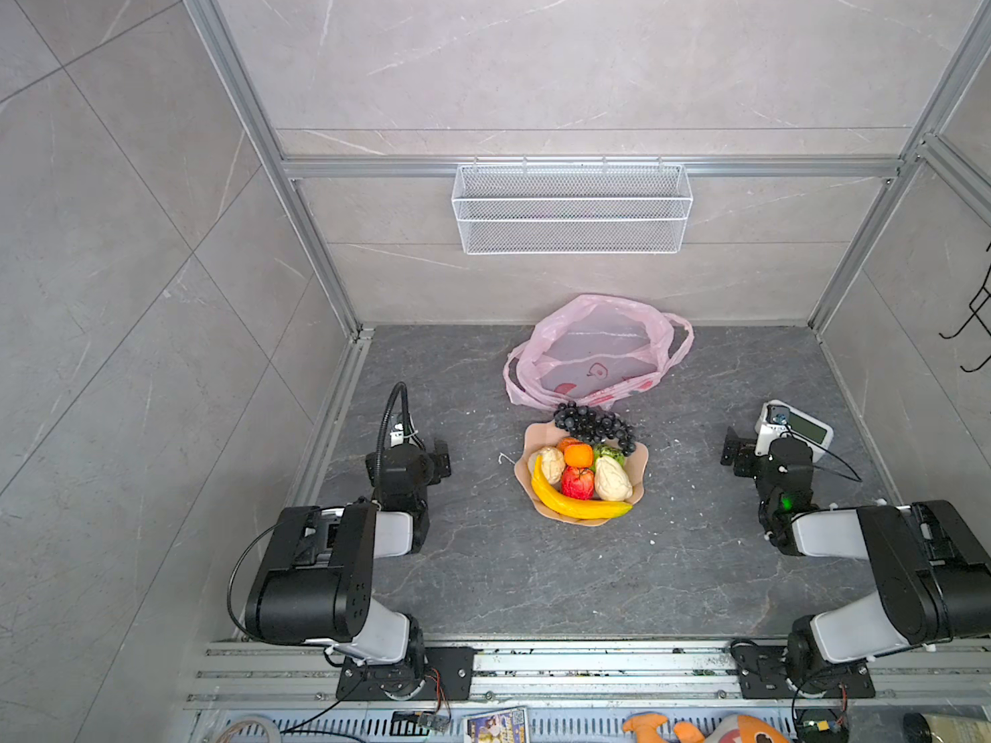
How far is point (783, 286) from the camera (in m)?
1.180
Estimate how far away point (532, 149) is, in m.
0.929
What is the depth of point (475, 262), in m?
1.125
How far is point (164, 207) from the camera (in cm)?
68.5
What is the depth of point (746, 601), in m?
0.820
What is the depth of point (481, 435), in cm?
103.5
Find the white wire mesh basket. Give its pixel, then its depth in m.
(503, 215), 0.901 m
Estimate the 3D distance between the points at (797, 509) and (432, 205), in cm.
87.6
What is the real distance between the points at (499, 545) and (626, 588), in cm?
23.5
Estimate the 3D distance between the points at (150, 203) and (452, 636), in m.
0.778
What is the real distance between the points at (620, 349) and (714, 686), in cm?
69.1
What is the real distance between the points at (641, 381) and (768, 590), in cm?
43.8
